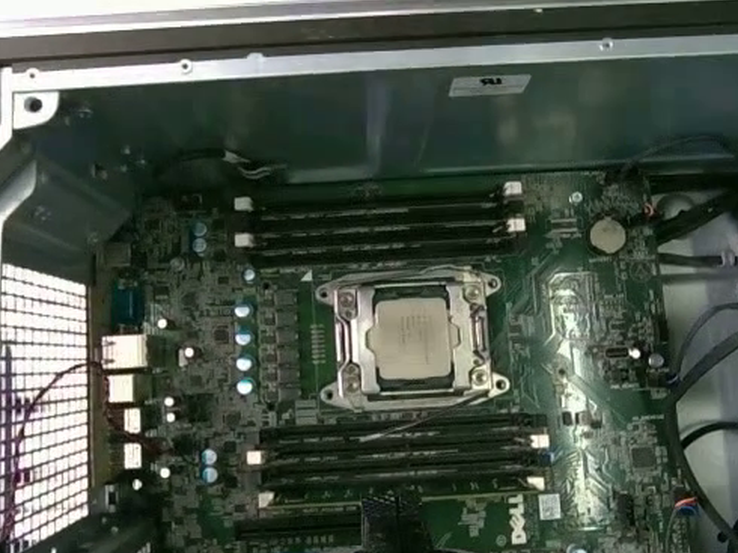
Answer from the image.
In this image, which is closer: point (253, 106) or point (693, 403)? point (253, 106)
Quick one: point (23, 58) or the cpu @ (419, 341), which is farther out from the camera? the cpu @ (419, 341)
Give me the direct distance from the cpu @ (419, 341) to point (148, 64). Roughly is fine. 0.19m
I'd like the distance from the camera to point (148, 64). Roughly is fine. 0.19m
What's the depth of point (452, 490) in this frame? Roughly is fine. 0.32m
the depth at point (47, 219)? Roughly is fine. 0.23m
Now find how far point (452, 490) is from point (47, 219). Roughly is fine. 0.24m
